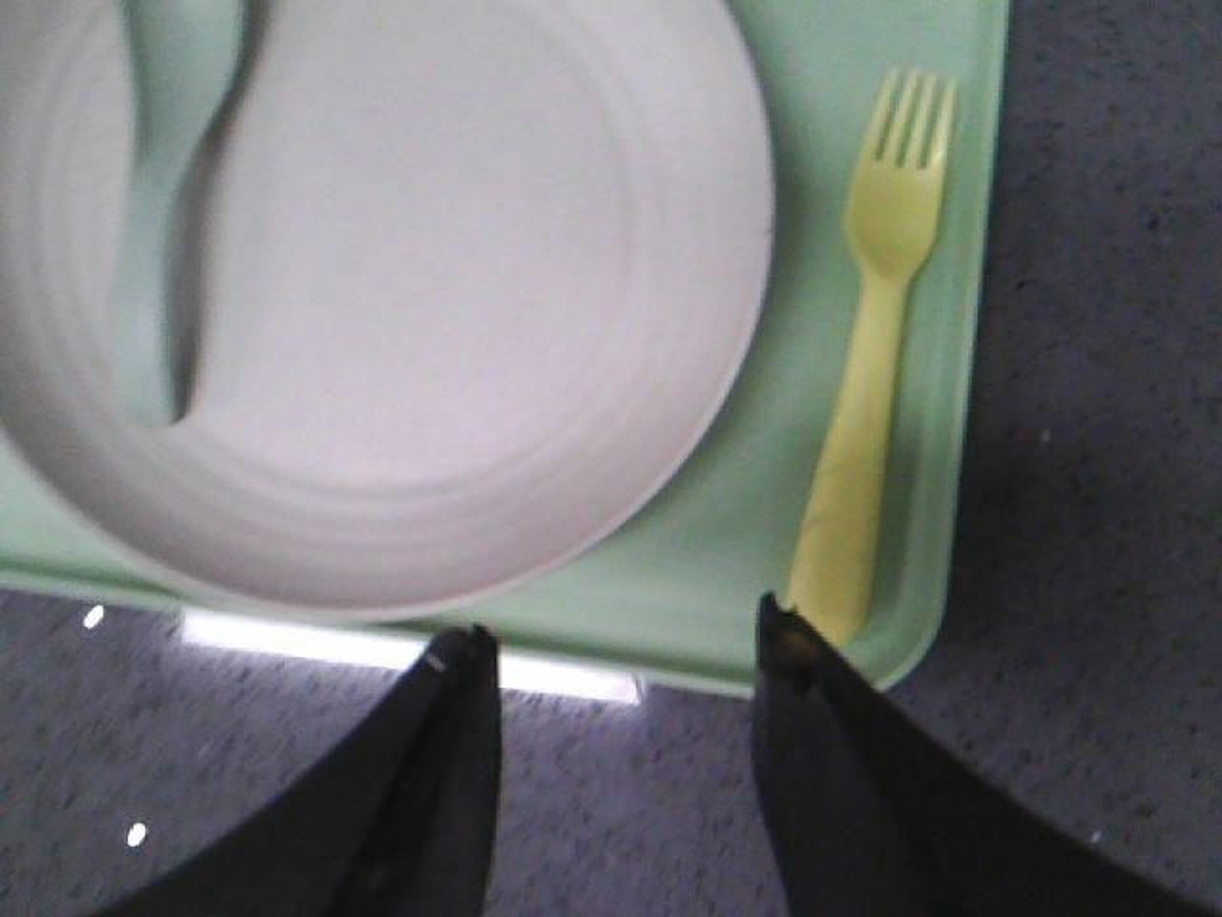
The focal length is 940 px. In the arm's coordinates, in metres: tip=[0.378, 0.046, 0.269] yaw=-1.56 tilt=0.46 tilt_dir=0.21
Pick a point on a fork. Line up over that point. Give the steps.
Fork: pixel (892, 205)
Spot straight below the gripper: (675, 594)
Error right in the image ≈ 0.062 m
Error up in the image ≈ 0.107 m
Image right, in the arm's axes = (cos(yaw), sin(yaw)) = (cos(-1.56), sin(-1.56)) = (0.011, -1.000)
Image up, in the arm's axes = (-sin(yaw), cos(yaw)) = (1.000, 0.011)
Move = error right × image right + error up × image up = 0.062 × (0.011, -1.000) + 0.107 × (1.000, 0.011) = (0.108, -0.061) m
Goal = tip + move = (0.378, 0.046) + (0.108, -0.061) = (0.486, -0.015) m
Distance to move = √(0.108² + (-0.061)²) = 0.124 m
Lined up before moving (within 0.02 m)? 0.124 ≥ 0.02, so no
